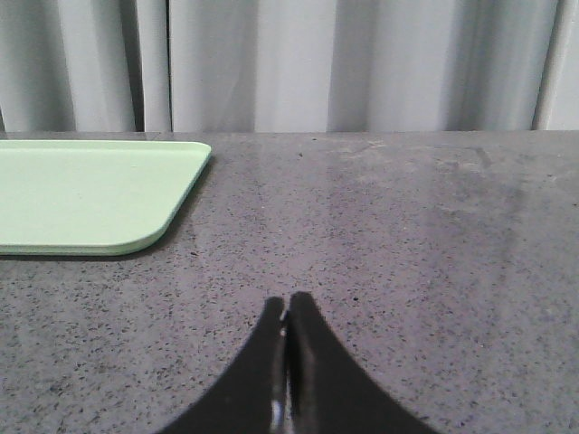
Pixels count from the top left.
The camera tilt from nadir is 65 deg.
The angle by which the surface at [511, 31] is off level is 86 deg.
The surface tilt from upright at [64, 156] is 89 deg.
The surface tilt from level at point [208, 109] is 86 deg.
